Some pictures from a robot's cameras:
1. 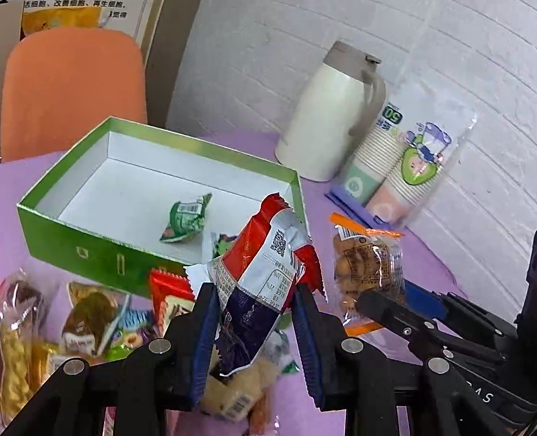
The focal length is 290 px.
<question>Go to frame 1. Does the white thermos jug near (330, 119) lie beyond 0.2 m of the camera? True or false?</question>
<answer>true</answer>
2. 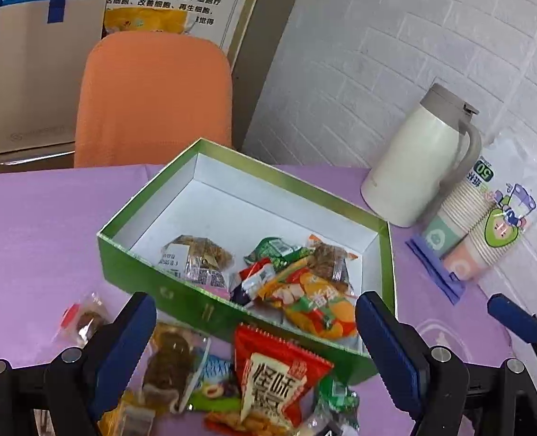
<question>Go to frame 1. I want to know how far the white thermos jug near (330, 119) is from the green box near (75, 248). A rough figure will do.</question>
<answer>0.43 m</answer>
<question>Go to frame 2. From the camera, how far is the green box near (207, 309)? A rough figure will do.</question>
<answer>0.22 m</answer>
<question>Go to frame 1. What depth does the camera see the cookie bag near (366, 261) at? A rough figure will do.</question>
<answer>0.18 m</answer>
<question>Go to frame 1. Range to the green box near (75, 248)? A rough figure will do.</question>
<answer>0.21 m</answer>
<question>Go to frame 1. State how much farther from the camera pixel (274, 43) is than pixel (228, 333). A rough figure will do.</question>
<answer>0.54 m</answer>
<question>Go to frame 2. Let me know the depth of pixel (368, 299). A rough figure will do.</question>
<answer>0.11 m</answer>
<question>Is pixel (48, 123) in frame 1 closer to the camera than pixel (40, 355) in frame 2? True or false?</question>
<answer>false</answer>
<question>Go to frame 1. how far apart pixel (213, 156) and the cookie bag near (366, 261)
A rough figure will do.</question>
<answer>0.27 m</answer>
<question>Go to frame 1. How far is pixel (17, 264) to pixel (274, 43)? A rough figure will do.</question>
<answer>0.71 m</answer>
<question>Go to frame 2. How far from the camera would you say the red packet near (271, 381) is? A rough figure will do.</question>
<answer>0.20 m</answer>
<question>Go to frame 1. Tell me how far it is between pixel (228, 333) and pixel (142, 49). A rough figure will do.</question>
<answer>1.06 m</answer>
